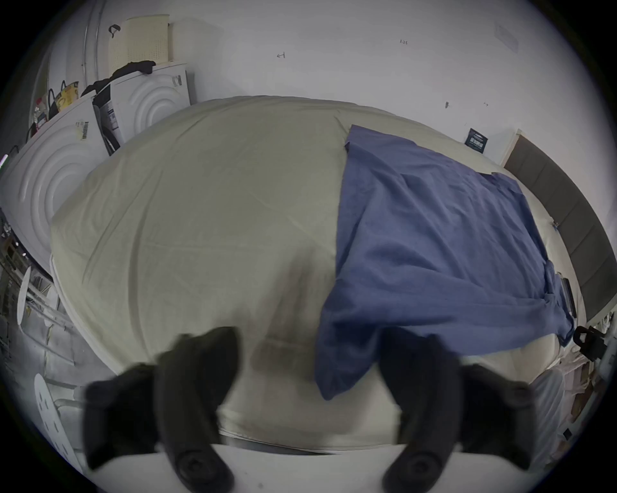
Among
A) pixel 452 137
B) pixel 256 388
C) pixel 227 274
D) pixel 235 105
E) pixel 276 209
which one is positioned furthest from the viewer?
pixel 452 137

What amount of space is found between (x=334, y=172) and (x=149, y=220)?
26.9 centimetres

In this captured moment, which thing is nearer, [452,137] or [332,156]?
[332,156]

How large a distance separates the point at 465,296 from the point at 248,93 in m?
1.332

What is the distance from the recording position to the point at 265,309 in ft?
0.435

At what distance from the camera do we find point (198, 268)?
0.148 meters

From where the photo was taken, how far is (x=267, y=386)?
3.91 inches

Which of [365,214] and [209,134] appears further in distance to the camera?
[209,134]

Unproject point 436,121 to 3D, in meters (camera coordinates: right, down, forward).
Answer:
(0.770, -0.757, 0.744)

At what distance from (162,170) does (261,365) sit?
1.202ft

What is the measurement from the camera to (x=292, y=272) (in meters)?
0.153

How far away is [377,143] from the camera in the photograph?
13.05 inches

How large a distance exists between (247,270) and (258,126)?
387 millimetres

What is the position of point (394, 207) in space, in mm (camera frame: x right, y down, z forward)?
(102, -48, 199)

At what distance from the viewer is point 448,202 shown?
0.747 feet

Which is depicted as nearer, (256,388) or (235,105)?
(256,388)

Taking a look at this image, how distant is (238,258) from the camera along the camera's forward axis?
157mm

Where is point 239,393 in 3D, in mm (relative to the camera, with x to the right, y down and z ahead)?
(-48, 101, 94)

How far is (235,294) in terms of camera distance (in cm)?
13.8

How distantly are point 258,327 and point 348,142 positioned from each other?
331 millimetres

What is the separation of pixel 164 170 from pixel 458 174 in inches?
24.37

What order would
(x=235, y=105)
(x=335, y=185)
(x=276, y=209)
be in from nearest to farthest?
1. (x=276, y=209)
2. (x=335, y=185)
3. (x=235, y=105)

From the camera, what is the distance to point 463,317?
0.448 ft
